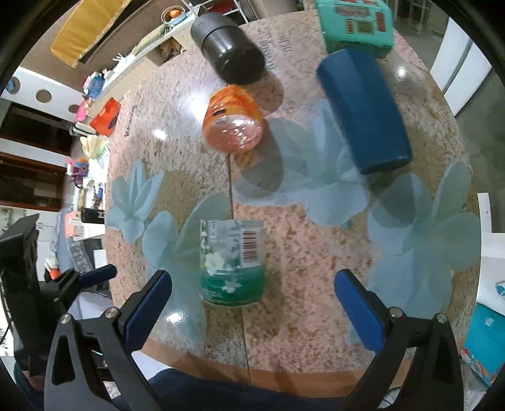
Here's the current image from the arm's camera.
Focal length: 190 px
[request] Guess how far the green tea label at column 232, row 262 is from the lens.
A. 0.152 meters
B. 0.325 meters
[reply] A
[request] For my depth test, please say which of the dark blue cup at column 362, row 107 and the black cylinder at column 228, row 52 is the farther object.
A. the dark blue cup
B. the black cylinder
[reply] B
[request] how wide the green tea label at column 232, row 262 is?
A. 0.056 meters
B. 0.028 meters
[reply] A
